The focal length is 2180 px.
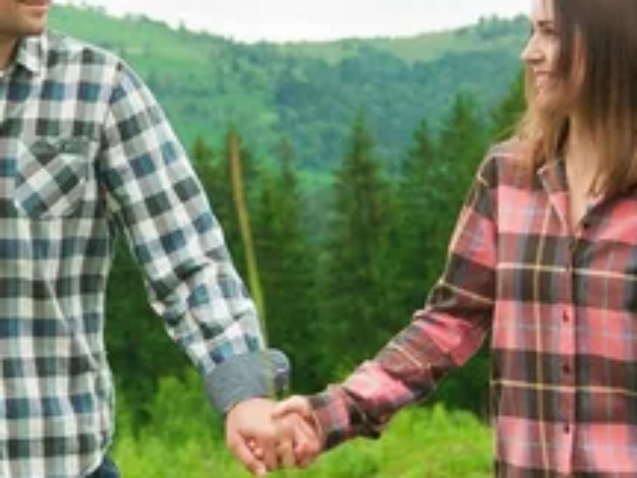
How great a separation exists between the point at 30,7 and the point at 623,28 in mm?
1341

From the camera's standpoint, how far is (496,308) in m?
4.81

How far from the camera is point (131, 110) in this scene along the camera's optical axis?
508 centimetres

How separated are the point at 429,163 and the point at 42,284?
210 ft

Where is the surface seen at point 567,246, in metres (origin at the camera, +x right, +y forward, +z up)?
(0.52, 4.64, -0.01)

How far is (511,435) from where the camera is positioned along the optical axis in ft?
15.3

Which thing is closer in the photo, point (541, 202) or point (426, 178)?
point (541, 202)

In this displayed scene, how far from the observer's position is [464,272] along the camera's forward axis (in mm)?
4940

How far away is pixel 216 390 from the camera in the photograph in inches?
195

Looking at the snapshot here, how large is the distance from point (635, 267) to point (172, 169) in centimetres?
114

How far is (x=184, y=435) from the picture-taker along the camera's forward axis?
54.8 metres

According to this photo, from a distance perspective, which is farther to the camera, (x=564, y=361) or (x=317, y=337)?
(x=317, y=337)

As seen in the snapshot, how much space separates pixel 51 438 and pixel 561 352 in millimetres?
1160

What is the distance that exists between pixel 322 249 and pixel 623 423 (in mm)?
66139

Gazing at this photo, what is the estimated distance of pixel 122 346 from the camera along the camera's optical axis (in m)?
64.7

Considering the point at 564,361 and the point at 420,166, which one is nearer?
the point at 564,361

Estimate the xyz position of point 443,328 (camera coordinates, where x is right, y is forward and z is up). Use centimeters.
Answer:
(28, 499, -20)

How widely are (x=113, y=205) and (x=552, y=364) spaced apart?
44.4 inches

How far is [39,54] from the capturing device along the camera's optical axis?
5.08 m

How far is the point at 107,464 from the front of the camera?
5225 millimetres

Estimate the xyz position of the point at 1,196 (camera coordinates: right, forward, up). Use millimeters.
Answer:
(-712, 4878, 95)
